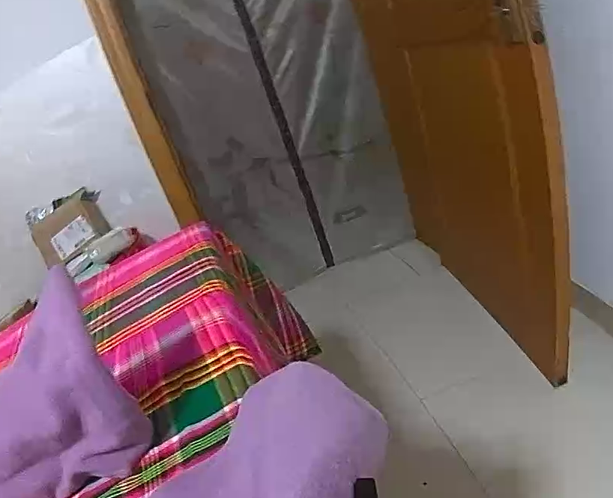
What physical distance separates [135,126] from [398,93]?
0.850 m

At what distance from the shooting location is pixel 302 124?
5.666ft

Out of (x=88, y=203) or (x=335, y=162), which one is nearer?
(x=88, y=203)

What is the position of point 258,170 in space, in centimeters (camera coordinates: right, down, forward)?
(-18.1, -30.5, 174.1)

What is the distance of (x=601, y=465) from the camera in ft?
2.522

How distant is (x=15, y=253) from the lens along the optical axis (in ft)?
4.325

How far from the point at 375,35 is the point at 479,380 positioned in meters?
1.199

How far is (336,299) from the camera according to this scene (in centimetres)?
175.3

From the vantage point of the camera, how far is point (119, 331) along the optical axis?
1.425 ft

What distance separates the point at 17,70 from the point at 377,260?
155.8cm

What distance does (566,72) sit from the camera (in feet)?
3.247

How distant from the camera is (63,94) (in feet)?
4.013

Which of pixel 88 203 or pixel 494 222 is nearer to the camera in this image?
pixel 494 222

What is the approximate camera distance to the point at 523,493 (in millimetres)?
791

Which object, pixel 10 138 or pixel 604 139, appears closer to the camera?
pixel 604 139

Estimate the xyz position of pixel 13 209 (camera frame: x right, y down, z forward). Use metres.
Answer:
(-0.943, -0.192, 1.280)

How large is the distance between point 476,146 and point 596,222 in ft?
1.300

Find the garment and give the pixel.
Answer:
(290,460)
